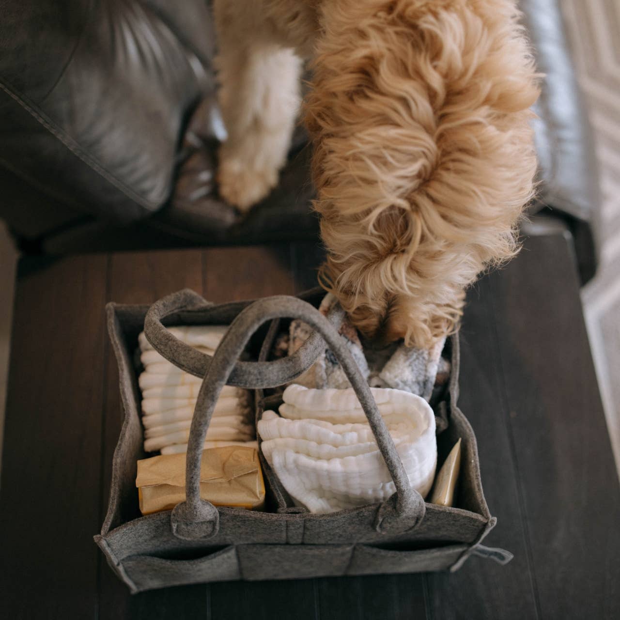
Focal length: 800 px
<question>Depth to the felt handle strap located at <219, 375>, please.</question>
<answer>60.2 cm</answer>
<question>Tell me the distance between the camera and the kraft paper wrapping.</question>
<answer>72.1 cm</answer>
<question>Pixel <91, 512> vs the grey felt diaper caddy located at <281, 522>: how much deeper into the scene is the first?</question>
<answer>15.1 cm</answer>
<question>Judging from the image, how far is the kraft paper wrapping located at <215, 479> from the grey felt diaper caddy located at <281, 522>?</question>
<answer>7.0 cm</answer>
<question>Am I right that pixel <46, 338> is closer to the camera than pixel <368, 101>, or not? (yes/no)</question>
<answer>No</answer>
<question>Find the distance between the felt handle strap located at <219, 375> and pixel <46, 338>.</question>
<answer>41.9 cm</answer>
<question>I want to know how far pixel <92, 357> is from the camera.</question>
<answer>93.6 cm</answer>
